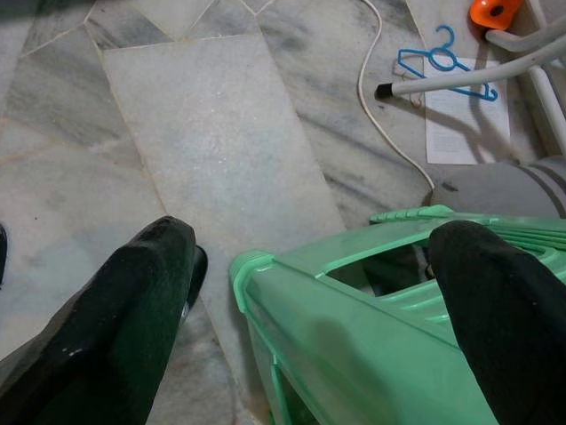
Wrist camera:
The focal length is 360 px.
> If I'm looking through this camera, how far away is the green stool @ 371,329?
From the look of it, the green stool @ 371,329 is 8.1 in from the camera.
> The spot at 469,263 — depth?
Along the camera's viewing axis, the spot at 469,263 is 3.2 in out.
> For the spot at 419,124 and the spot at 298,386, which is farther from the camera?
Of the spot at 419,124 and the spot at 298,386, the more remote from the camera is the spot at 419,124.
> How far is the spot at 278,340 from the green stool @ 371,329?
Straight-line distance, the spot at 278,340 to the green stool @ 371,329: 4.7 in.
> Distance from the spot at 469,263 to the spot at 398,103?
As the crow flies, the spot at 398,103 to the spot at 469,263 is 28.2 in.
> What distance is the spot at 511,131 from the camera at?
The scene depth at the spot at 511,131 is 30.8 in.
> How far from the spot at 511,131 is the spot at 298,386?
The vector from the spot at 298,386 to the spot at 511,131 has a length of 30.7 in.
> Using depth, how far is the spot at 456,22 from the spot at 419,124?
The direct distance between the spot at 456,22 and the spot at 419,124 works out to 9.7 in.
